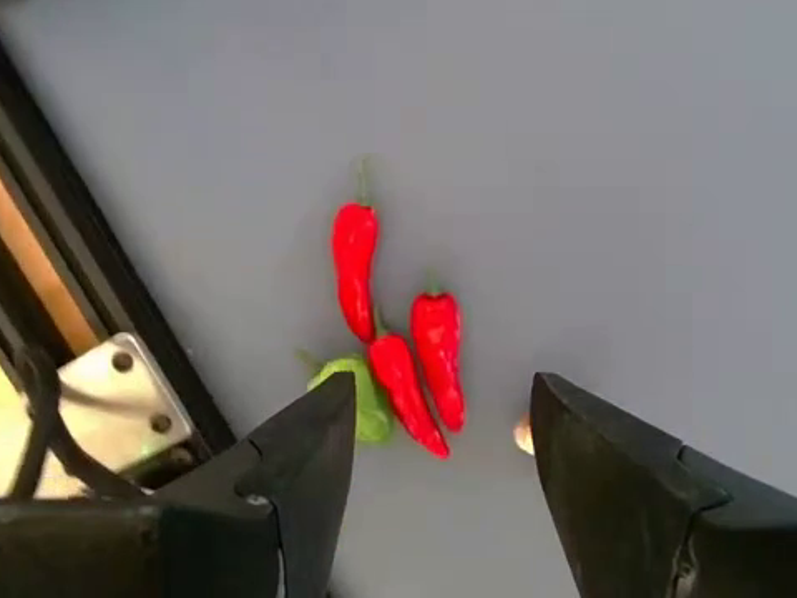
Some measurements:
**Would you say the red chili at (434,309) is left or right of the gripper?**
Right.

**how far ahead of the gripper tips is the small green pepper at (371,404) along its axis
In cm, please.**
10.1 centimetres.

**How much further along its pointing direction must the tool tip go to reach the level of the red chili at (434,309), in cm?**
10.1 centimetres.

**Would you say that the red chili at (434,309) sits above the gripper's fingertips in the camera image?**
Yes.

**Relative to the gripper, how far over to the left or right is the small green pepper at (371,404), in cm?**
Left 1.4 centimetres.

